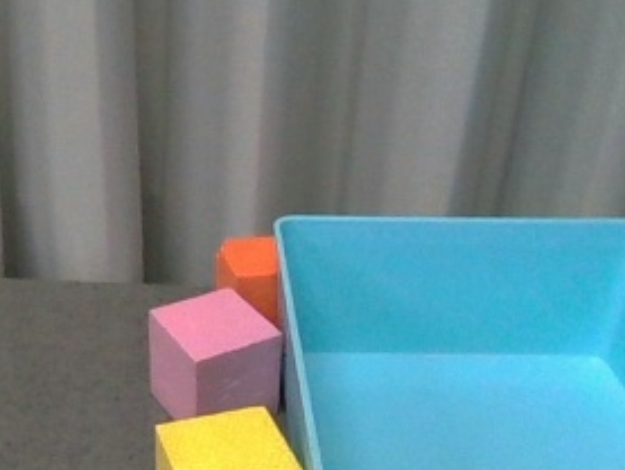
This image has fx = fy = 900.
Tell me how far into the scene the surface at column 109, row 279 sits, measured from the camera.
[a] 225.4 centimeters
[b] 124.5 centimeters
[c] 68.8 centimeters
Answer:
[c]
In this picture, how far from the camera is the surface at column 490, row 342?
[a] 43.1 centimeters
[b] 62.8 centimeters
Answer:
[b]
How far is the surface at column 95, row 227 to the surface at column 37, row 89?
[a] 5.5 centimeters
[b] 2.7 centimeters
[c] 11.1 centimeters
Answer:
[c]
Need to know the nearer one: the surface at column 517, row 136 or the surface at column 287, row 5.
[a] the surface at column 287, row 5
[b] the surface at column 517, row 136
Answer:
[a]
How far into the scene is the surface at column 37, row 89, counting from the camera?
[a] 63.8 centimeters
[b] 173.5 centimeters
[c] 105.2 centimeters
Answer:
[a]
